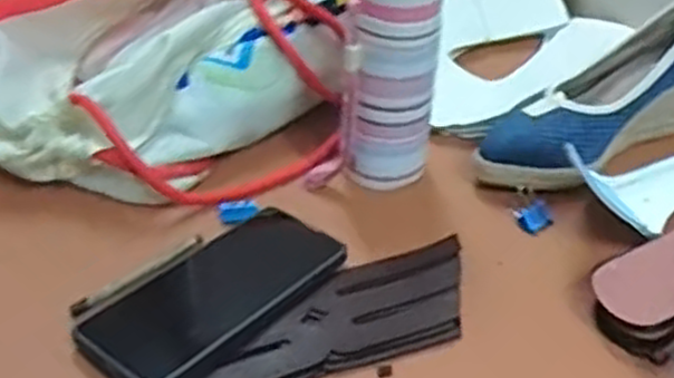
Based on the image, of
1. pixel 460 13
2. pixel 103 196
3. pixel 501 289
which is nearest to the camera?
pixel 501 289

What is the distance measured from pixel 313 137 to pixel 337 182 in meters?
0.054

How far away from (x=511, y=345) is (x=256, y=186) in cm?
22.0

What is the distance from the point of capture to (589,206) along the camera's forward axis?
0.628 metres

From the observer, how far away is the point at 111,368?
19.62 inches

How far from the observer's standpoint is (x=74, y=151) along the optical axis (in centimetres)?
59.6

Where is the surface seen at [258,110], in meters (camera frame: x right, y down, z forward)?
(-0.058, -0.060, 0.652)

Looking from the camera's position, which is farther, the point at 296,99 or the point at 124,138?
the point at 296,99

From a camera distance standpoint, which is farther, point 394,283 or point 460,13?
point 460,13

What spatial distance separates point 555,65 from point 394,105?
0.231m

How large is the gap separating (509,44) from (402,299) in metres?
0.345

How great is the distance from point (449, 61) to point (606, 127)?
6.32 inches

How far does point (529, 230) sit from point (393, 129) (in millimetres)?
123

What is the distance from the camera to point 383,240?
0.600 meters

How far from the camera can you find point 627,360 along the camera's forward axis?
51.9 centimetres

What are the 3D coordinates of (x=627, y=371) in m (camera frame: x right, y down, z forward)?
(0.178, 0.112, 0.514)

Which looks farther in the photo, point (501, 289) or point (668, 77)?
point (668, 77)

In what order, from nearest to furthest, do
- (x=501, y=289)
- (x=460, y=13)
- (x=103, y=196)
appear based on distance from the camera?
1. (x=501, y=289)
2. (x=103, y=196)
3. (x=460, y=13)

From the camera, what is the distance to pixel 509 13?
32.03 inches

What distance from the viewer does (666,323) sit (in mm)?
520

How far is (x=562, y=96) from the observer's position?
2.110ft

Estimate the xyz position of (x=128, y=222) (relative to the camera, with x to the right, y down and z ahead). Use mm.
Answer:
(-140, 22, 606)

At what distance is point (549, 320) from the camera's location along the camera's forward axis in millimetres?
542
